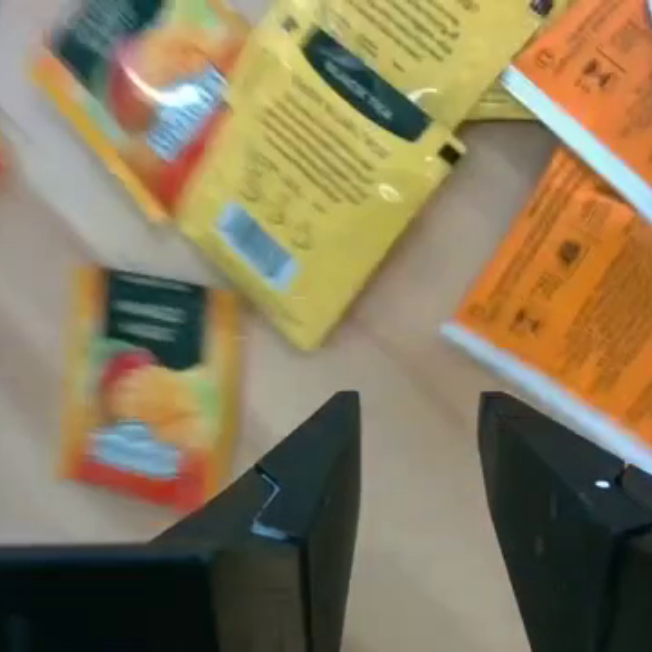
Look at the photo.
lateral move to align with the large yellow sachet at (341, 125): left: 2.0cm
lateral move to align with the small yellow-orange sachet at (143, 379): left: 8.7cm
up-down alignment to the large yellow sachet at (341, 125), tool frame: up: 5.0cm
